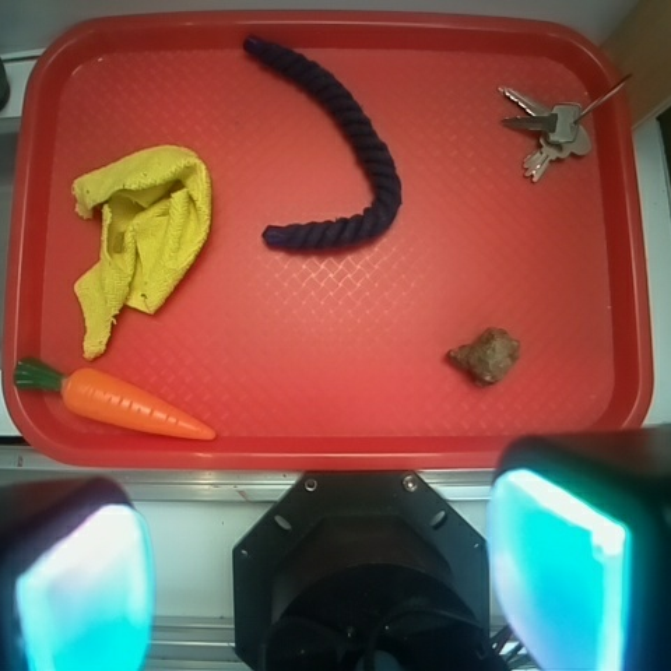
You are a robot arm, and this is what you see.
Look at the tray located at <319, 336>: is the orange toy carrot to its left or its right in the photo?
left
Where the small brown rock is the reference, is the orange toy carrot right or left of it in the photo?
left
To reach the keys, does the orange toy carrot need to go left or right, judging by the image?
right
